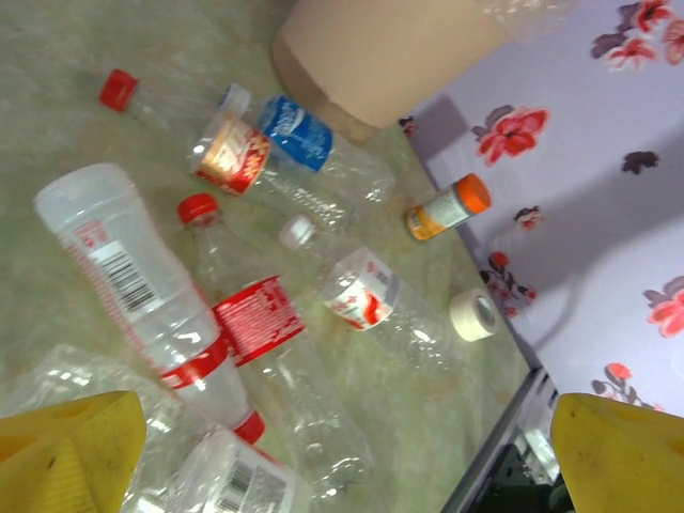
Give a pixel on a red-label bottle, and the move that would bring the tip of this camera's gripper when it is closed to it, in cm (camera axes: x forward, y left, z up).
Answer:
(254, 321), offset (19.3, 6.1, -1.5)

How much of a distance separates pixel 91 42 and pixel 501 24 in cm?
37.0

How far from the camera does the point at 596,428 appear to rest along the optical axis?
0.078 m

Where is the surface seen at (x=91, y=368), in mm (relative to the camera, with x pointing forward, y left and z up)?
(255, 154, -69)

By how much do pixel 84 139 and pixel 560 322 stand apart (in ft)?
2.270

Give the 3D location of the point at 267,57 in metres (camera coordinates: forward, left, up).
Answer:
(0.534, 0.095, 0.255)

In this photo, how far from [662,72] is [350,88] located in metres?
0.422

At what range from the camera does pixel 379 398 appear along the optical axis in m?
0.417

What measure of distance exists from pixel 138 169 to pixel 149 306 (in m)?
0.144

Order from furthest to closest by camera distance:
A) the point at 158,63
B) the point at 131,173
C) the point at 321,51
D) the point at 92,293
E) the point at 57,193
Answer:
the point at 321,51, the point at 158,63, the point at 131,173, the point at 92,293, the point at 57,193

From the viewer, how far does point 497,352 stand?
24.53 inches

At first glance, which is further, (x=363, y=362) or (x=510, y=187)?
(x=510, y=187)

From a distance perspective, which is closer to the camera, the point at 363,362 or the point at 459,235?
the point at 363,362

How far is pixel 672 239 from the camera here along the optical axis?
22.67 inches

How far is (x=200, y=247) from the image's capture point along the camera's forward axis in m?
0.316

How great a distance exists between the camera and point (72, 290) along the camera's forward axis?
269mm

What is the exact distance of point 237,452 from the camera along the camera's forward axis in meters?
0.237

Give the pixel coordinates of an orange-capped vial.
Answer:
[449, 208]

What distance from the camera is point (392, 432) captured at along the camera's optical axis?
410 millimetres
